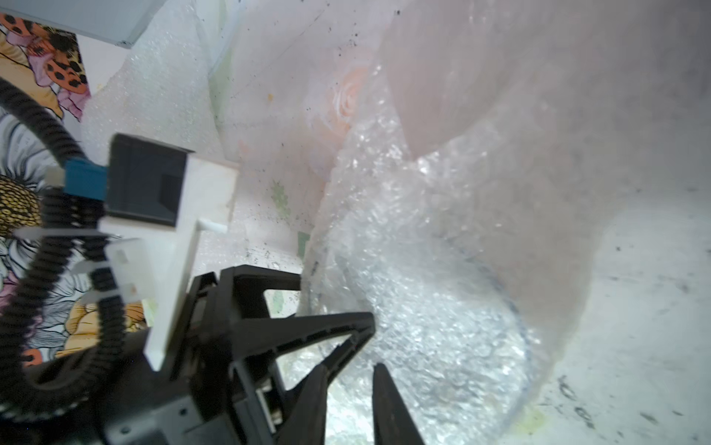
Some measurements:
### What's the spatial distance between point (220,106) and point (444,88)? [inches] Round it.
roughly 9 inches

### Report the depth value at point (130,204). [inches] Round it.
roughly 4 inches

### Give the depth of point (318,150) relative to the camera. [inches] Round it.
roughly 8 inches

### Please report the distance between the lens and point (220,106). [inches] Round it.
roughly 10 inches

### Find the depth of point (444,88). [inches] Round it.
roughly 6 inches

